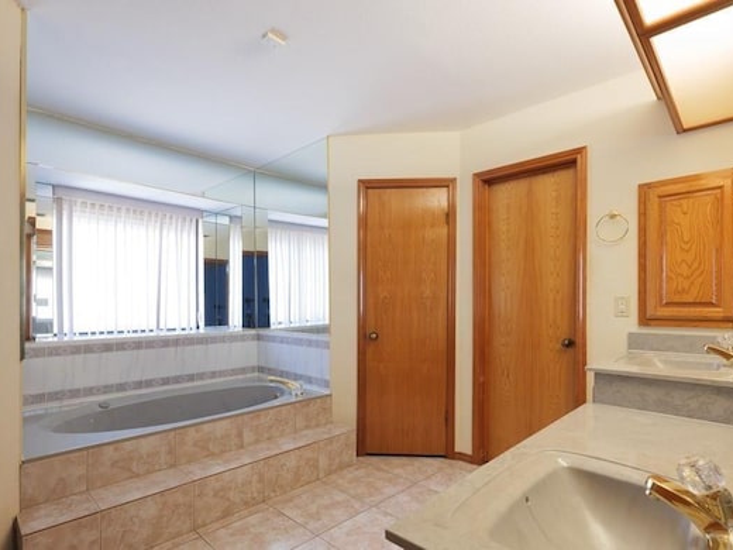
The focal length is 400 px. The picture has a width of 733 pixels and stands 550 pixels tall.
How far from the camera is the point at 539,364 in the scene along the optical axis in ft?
7.98

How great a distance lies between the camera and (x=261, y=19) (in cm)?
169

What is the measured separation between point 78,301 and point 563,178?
323cm

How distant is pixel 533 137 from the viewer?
246 cm

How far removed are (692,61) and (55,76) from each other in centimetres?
286

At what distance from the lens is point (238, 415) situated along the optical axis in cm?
236

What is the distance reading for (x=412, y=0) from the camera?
1588mm

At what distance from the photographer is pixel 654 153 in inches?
79.1

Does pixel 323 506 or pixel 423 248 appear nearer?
pixel 323 506

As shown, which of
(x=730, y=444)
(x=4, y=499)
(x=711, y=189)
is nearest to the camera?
(x=730, y=444)

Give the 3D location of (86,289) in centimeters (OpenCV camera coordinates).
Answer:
(-196, 10, 279)

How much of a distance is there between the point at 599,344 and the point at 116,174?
3.25 metres

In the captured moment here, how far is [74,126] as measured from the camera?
2.62 metres

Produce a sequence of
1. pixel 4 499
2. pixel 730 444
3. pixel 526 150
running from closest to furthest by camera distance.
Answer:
pixel 730 444 < pixel 4 499 < pixel 526 150

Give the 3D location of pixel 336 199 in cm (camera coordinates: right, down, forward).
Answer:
(-22, -54, 289)

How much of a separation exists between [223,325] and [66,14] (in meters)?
2.45

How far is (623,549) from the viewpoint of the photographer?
0.78 meters

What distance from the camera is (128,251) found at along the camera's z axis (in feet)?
9.97

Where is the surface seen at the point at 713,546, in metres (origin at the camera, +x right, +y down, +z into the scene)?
(0.45, 0.35, 0.54)

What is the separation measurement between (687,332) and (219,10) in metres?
2.48

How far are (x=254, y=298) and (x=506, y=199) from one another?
226 cm

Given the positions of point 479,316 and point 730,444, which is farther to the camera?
point 479,316

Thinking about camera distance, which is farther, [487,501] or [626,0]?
[626,0]
